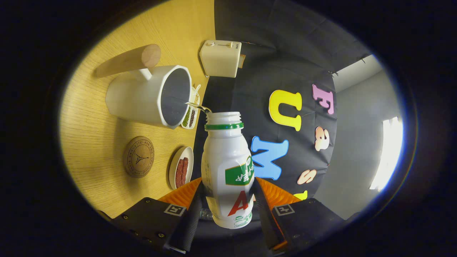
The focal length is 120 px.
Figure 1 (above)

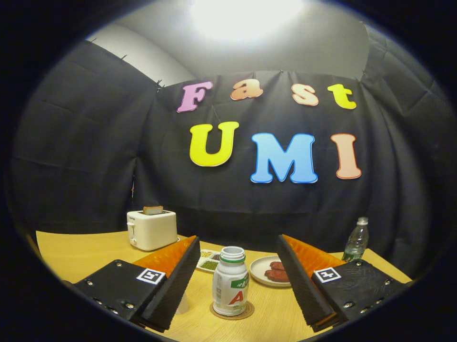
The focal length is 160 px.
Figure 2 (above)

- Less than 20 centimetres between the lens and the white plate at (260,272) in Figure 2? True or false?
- False.
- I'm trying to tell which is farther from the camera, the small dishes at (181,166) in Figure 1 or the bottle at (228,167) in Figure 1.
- The small dishes.
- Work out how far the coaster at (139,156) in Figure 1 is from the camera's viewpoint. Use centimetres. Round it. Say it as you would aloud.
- Eighteen centimetres.
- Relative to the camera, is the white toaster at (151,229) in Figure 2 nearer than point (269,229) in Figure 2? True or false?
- True.
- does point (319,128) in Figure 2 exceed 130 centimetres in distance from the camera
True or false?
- False.
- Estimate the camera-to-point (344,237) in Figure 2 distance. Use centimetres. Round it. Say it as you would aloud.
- Sixty centimetres.
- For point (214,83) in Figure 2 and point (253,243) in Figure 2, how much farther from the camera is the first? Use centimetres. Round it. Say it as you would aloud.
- Thirty-nine centimetres.
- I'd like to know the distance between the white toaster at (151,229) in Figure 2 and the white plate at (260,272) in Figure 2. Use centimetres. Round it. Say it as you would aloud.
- Forty-nine centimetres.
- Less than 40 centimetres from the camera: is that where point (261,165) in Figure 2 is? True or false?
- False.
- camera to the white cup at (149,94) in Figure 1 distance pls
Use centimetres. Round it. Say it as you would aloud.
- Nine centimetres.
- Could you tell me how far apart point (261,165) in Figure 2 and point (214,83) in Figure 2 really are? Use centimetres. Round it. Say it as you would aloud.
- Ninety-five centimetres.
